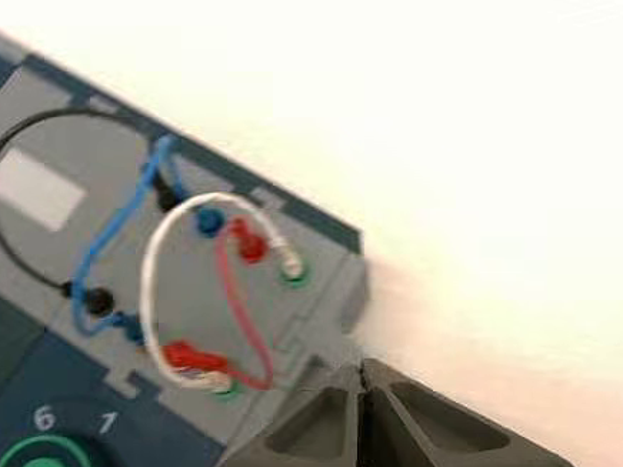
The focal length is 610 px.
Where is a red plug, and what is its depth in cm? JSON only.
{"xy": [252, 244], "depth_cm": 27.0}
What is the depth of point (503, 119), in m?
0.37
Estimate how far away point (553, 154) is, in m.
0.36
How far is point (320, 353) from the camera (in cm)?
25.9
